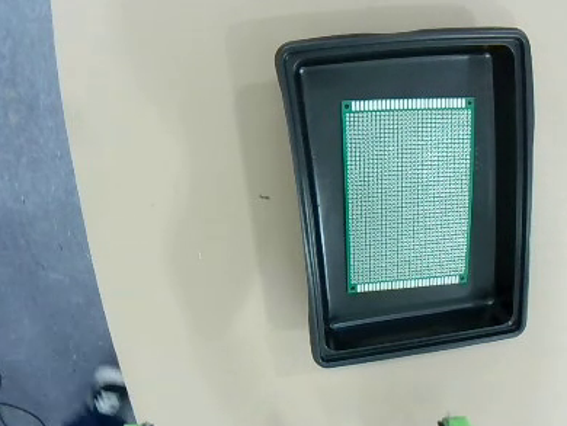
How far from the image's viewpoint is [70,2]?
27.0 centimetres

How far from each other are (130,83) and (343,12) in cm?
12.6

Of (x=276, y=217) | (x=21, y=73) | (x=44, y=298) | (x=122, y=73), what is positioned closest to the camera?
(x=122, y=73)

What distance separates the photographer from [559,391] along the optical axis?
36.4 centimetres

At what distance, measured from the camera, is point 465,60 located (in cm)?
28.5

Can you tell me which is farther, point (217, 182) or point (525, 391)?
point (525, 391)

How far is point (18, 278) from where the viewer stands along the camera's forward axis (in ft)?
4.155

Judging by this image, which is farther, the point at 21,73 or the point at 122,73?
the point at 21,73

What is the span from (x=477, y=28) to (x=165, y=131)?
0.182 m

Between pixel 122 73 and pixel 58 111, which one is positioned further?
pixel 58 111

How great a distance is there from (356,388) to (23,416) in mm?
1446

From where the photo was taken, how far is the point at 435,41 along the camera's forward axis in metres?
0.257

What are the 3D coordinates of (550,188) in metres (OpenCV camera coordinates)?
(0.174, -0.020, 0.313)

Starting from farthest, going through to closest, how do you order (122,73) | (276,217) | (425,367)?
(425,367)
(276,217)
(122,73)

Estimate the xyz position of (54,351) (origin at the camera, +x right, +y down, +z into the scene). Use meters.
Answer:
(-0.644, 0.372, 1.335)

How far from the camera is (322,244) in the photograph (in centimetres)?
30.2

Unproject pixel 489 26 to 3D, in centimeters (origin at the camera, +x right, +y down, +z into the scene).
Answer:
(12.0, -11.3, 28.2)

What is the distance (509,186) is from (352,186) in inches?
3.74

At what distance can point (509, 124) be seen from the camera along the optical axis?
28.1 cm

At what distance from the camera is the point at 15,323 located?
130.5cm

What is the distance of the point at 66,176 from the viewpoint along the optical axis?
1192mm

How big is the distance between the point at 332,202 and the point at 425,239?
0.064 meters

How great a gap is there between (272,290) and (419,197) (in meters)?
0.108
